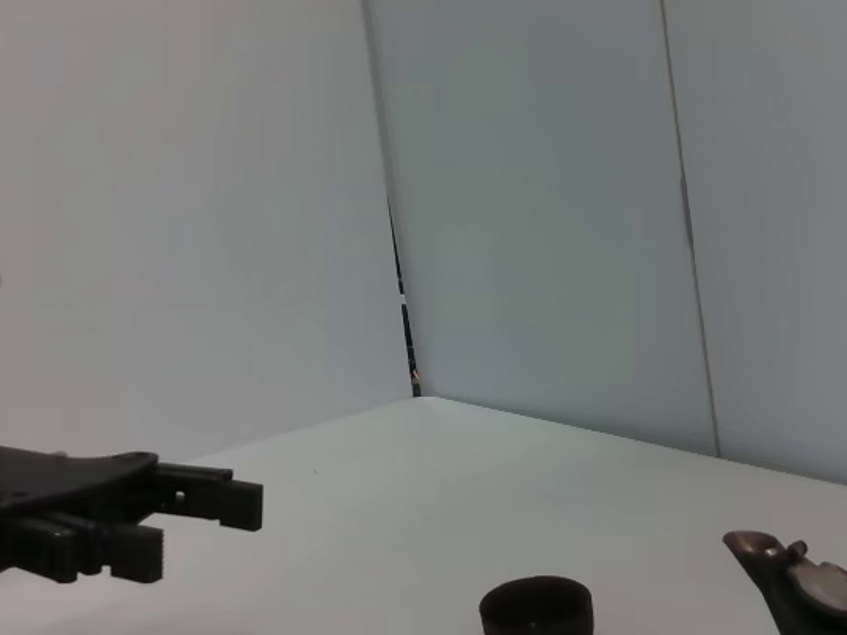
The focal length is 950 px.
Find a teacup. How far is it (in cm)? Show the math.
Location: (537, 609)
Opposite edges: (480, 605), (592, 605)
Apparent size = 592 - 480 = 112 px
Actual size ≈ 5.3 cm
Distance = focal length · actual size / apparent size = 950 · 5.3 / 112 = 45.0 cm
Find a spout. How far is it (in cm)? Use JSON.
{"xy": [763, 565], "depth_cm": 30.3}
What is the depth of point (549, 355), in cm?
82.7
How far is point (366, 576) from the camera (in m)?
0.558
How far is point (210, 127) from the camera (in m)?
0.877
